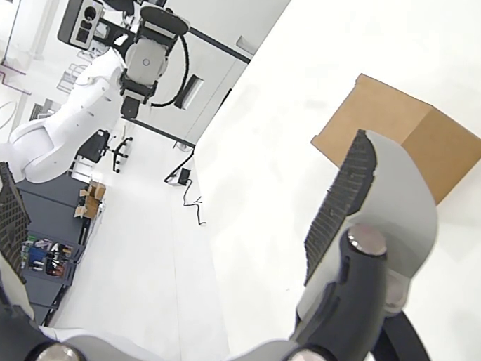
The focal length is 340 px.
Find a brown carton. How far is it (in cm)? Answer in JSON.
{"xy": [443, 149], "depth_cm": 25.0}
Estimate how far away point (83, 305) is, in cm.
386.1
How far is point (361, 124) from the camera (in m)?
0.281
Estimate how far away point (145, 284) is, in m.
2.677
